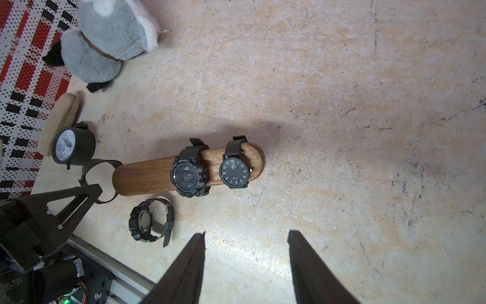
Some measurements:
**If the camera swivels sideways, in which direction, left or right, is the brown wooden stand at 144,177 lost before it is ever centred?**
right

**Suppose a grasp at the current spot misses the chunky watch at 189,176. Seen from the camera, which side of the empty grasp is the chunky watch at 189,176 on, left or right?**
left

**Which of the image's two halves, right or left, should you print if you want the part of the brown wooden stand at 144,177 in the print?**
left

